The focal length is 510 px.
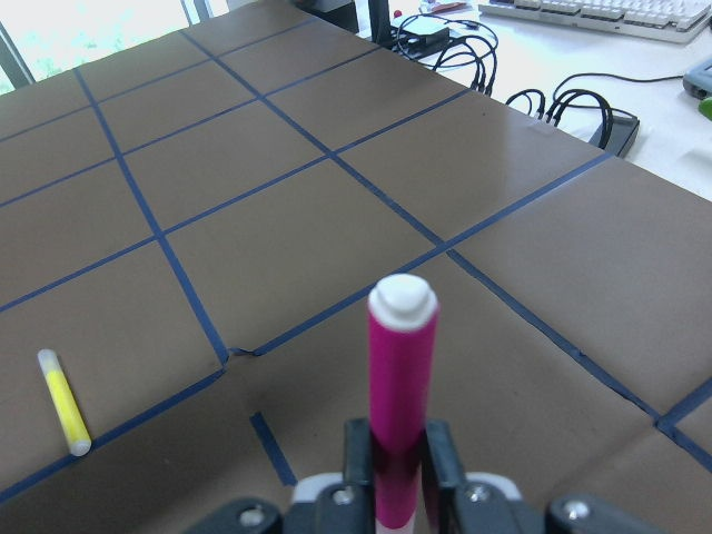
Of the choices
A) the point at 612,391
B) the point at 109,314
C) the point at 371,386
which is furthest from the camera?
the point at 109,314

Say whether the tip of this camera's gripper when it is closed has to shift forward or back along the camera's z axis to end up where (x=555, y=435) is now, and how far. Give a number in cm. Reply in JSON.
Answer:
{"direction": "forward", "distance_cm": 19.1}

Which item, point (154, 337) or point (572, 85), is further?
point (572, 85)

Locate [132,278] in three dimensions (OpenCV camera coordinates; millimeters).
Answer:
(-246, 16, 550)

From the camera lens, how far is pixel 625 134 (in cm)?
70.7

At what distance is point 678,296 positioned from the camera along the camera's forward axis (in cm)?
41.8

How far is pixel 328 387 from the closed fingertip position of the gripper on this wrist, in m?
0.26

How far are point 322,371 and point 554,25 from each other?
3.313ft

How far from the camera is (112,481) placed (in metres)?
0.38

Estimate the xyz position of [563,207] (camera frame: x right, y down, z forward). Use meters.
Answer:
(0.204, -0.057, 0.521)

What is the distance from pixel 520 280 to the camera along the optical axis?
45.8 cm

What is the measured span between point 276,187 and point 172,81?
1.552ft

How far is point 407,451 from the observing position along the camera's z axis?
140mm

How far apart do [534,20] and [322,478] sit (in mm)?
1226

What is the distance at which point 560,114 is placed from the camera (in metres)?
0.76

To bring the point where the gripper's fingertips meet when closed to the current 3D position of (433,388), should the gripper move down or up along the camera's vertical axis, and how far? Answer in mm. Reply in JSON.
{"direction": "down", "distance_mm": 36}

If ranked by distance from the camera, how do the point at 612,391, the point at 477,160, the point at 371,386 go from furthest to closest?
1. the point at 477,160
2. the point at 612,391
3. the point at 371,386

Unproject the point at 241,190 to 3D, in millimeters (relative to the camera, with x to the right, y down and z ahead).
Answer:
(-150, -91, 642)

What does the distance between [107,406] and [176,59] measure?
32.68 inches

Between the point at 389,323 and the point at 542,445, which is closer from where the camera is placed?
the point at 389,323

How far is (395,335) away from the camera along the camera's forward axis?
0.11 meters

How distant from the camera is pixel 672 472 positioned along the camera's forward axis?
321mm

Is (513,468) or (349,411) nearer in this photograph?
(513,468)

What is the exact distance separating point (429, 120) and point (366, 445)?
23.95 inches

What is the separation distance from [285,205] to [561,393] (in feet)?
1.20

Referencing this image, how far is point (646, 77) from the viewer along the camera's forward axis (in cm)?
87.5

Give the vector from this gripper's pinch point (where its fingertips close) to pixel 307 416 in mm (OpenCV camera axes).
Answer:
(-53, 57, 234)
